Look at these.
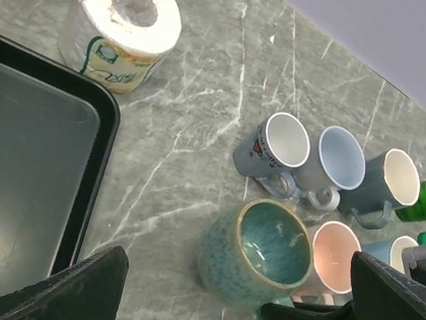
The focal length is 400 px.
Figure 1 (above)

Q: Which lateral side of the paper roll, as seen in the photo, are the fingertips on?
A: Right
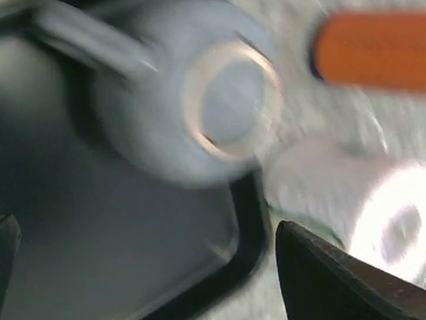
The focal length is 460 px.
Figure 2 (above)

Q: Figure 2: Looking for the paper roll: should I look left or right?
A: Right
